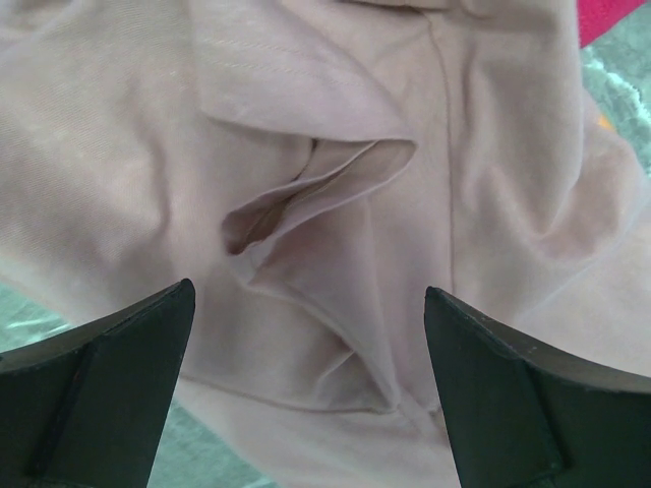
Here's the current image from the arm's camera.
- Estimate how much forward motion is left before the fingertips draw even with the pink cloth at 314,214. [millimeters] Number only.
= 24
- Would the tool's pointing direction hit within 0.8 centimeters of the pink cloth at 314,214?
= No
